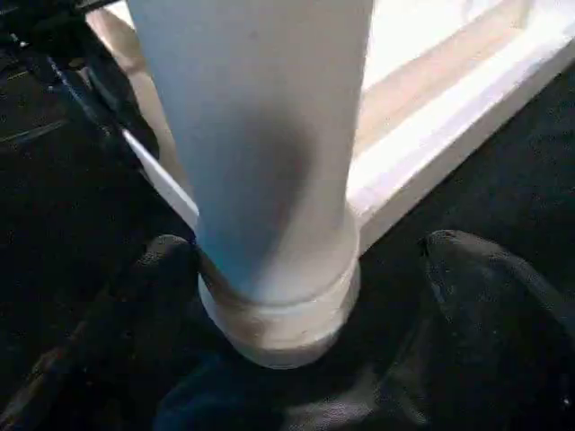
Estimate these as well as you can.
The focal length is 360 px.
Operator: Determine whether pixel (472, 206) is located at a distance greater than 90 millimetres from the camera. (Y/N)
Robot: Y
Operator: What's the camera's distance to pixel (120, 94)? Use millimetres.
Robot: 195 millimetres
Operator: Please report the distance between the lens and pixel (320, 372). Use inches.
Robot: 6 inches
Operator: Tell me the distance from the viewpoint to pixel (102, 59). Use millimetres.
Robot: 193 millimetres
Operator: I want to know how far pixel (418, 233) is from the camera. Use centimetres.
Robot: 20 centimetres
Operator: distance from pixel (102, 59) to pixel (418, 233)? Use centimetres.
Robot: 20 centimetres
